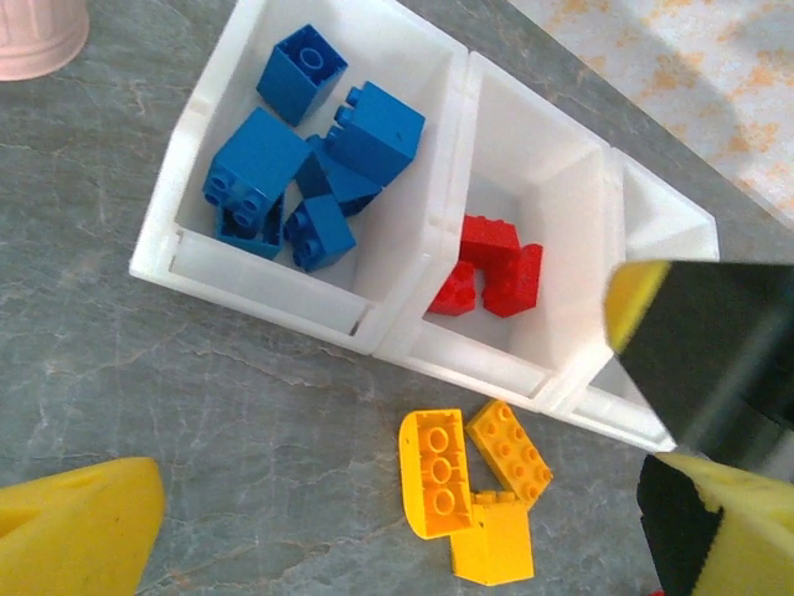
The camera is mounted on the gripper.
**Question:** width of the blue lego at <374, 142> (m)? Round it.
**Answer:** approx. 0.04 metres

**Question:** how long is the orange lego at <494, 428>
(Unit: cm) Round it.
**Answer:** approx. 6 centimetres

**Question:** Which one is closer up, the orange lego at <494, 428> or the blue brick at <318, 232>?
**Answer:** the blue brick

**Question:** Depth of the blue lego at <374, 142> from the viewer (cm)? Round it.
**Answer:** approx. 25 centimetres

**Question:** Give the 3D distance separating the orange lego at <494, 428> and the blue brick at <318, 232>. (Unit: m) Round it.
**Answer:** approx. 0.16 metres

